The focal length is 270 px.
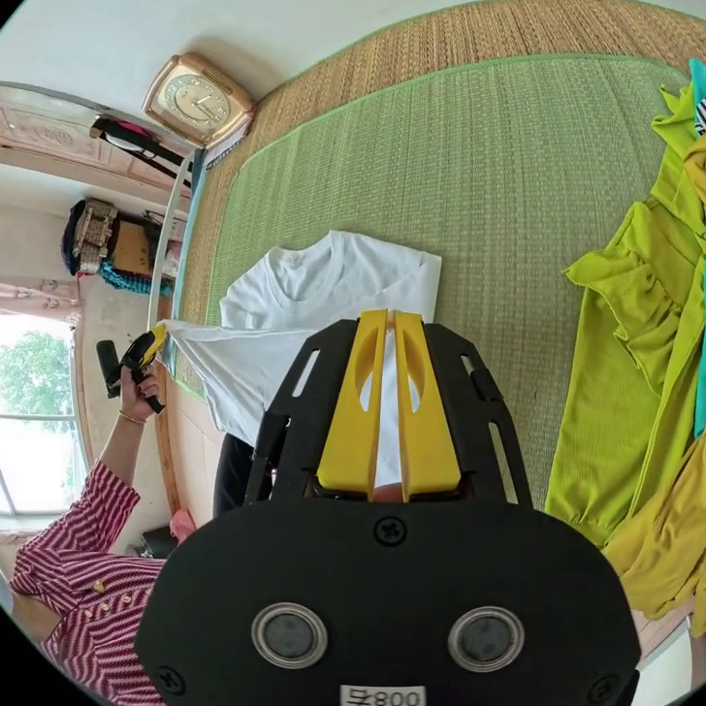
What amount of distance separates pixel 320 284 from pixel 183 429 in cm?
301.9

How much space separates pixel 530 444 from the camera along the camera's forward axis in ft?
0.939

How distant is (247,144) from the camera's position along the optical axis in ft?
2.368

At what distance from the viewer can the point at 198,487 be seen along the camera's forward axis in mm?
2607

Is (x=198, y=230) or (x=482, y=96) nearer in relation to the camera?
(x=482, y=96)

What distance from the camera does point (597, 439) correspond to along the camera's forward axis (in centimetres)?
23.0

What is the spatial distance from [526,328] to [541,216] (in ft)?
0.494

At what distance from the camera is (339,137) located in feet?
1.549

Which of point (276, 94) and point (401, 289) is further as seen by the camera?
point (276, 94)

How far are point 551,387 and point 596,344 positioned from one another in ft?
0.249

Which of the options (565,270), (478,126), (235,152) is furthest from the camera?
(235,152)

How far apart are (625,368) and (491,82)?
49.5cm

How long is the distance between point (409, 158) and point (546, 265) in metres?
0.292

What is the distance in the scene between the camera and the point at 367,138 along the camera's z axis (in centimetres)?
43.0

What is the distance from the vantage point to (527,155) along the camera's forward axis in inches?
10.42

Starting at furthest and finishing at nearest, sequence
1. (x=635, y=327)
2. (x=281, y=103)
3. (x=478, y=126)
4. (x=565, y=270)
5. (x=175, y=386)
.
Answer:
(x=175, y=386), (x=281, y=103), (x=478, y=126), (x=565, y=270), (x=635, y=327)

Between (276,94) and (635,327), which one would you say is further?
(276,94)

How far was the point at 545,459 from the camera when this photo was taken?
0.273 metres

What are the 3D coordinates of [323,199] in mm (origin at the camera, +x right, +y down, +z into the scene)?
(-68, -310, 501)

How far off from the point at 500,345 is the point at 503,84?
0.442m

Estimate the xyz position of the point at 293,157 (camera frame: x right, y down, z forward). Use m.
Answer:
(-0.166, -0.478, 0.565)

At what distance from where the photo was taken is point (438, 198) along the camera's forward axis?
355mm

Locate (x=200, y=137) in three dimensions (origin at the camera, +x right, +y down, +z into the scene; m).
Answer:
(-0.692, -0.870, 0.829)
